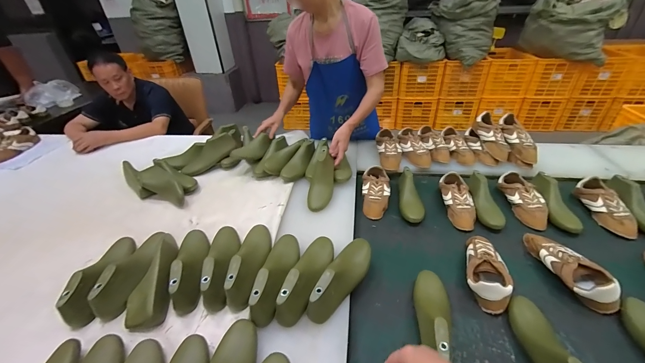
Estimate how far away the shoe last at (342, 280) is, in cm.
69.3
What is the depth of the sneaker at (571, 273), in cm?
74.3
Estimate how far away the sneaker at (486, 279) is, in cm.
74.7
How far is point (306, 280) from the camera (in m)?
0.658
